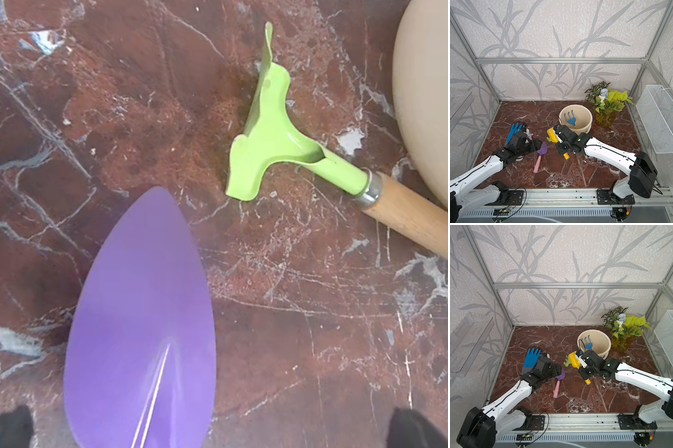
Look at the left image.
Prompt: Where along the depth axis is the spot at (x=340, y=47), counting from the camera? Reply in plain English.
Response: Relative to the camera, the spot at (x=340, y=47) sits at a depth of 268 millimeters.

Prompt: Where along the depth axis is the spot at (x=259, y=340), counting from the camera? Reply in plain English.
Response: Relative to the camera, the spot at (x=259, y=340) sits at a depth of 225 millimeters.

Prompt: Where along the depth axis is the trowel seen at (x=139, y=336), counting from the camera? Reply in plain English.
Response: Relative to the camera, the trowel seen at (x=139, y=336) sits at a depth of 170 millimeters.

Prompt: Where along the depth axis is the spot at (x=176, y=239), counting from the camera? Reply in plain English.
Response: Relative to the camera, the spot at (x=176, y=239) sits at a depth of 198 millimeters.

